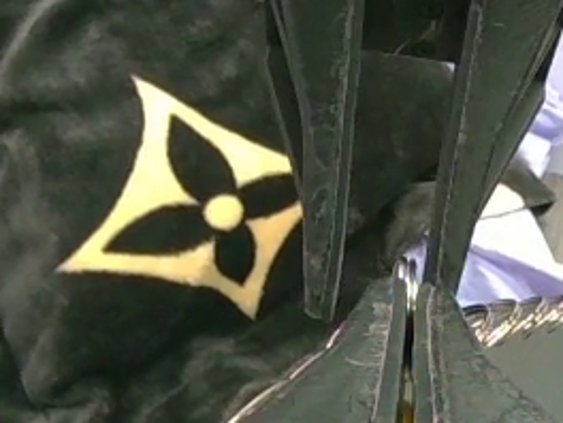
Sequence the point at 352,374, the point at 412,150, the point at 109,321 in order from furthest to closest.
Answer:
the point at 412,150 → the point at 109,321 → the point at 352,374

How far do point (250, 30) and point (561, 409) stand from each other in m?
0.278

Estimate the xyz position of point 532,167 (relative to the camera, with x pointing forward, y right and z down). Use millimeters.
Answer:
(626, 193, -34)

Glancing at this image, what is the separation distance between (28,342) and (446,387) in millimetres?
400

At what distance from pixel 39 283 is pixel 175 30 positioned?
0.493 ft

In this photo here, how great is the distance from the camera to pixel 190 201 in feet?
1.479

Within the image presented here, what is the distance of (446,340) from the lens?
109 millimetres

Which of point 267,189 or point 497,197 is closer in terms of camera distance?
point 267,189

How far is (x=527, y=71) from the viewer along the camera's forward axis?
6.22 inches

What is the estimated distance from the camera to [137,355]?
0.464 meters

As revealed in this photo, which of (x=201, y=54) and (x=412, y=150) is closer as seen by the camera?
(x=201, y=54)

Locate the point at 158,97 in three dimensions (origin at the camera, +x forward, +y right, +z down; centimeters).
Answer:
(45.3, -6.3, -6.0)

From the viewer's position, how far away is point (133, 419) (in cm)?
45.5

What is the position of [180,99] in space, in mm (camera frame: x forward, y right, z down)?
(456, -52, -59)

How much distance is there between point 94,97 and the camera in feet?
1.484

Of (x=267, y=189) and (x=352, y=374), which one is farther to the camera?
(x=267, y=189)

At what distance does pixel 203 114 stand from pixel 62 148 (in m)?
0.073

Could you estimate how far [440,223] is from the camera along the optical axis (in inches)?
6.54

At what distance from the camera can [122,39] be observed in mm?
460

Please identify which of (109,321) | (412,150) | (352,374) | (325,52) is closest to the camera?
(352,374)

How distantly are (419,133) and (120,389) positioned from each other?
0.240m

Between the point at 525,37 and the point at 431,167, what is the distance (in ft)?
1.364

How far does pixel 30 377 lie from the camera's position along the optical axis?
1.500 feet
